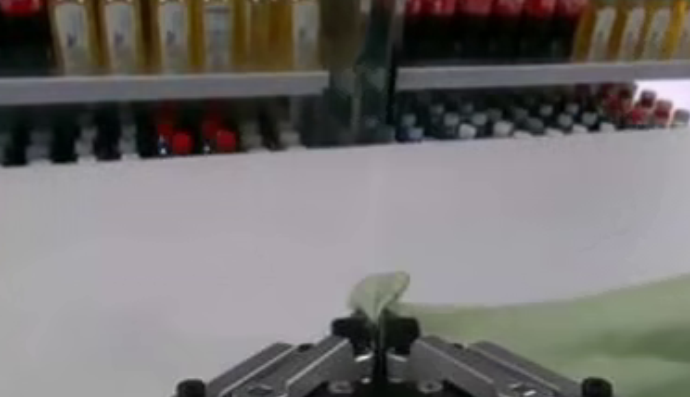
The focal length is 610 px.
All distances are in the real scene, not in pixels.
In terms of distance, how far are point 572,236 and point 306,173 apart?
227 millimetres

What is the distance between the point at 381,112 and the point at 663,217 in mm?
565

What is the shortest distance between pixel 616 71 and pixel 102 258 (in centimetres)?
115.2

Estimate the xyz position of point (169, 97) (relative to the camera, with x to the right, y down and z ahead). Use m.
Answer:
(-0.281, -0.162, 0.973)

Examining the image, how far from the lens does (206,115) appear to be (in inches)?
44.46

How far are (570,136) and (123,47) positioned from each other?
0.663 meters

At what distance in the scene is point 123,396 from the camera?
1.010ft

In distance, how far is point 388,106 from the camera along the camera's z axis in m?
1.051

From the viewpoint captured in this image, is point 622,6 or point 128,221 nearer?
point 128,221

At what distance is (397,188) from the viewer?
53.3 cm

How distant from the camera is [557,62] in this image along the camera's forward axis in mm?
1229

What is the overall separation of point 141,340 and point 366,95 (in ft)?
2.385

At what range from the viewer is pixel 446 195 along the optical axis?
0.531 m

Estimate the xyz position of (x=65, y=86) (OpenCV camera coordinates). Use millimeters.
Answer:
(-419, -168, 905)

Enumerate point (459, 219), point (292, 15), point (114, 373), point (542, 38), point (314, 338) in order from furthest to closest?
1. point (542, 38)
2. point (292, 15)
3. point (459, 219)
4. point (314, 338)
5. point (114, 373)

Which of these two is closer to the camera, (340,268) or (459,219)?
(340,268)

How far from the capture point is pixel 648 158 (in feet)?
2.125

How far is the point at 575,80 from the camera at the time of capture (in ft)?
4.048

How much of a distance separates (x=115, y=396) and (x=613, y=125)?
132.9cm

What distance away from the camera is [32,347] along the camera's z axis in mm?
329

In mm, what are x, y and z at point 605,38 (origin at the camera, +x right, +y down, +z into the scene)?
(529, -325, 1235)

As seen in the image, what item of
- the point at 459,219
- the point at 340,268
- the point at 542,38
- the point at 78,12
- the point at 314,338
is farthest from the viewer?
the point at 542,38

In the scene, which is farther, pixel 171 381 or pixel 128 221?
pixel 128 221
